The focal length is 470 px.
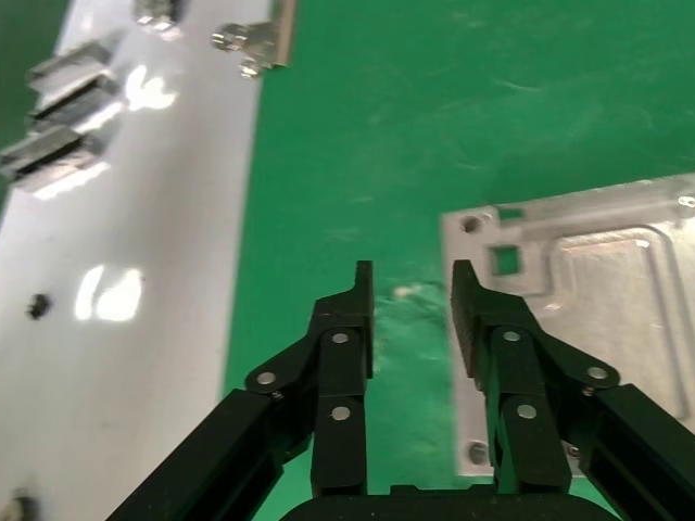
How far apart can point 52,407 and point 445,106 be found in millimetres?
464

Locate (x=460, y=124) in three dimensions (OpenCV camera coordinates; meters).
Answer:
(0.064, -0.077, 0.263)

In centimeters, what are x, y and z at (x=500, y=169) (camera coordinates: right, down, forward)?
(8.1, -4.8, 24.4)

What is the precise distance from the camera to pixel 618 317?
19.5 cm

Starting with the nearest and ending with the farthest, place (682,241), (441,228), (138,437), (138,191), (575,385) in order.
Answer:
(575,385) < (682,241) < (441,228) < (138,437) < (138,191)

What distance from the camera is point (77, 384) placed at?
0.473 m

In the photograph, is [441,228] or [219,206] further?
[219,206]

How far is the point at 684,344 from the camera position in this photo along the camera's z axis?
18.2 cm

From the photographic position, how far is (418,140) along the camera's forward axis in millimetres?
271

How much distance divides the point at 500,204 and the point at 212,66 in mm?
440

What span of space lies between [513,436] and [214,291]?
0.383 meters

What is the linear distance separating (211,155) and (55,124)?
267 millimetres

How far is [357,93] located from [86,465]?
399 millimetres

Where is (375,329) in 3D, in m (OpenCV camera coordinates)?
(0.015, 0.035, 0.242)

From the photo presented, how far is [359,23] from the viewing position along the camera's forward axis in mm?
324

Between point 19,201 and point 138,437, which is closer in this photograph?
point 138,437

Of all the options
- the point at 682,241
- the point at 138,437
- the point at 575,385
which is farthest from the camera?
the point at 138,437

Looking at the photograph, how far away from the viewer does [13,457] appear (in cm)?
48.0

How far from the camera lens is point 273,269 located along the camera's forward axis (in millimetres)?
282

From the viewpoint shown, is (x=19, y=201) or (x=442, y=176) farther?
(x=19, y=201)

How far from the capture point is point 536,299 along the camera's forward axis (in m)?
0.212

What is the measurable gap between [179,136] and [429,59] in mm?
338

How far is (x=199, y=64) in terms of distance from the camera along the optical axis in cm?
56.8
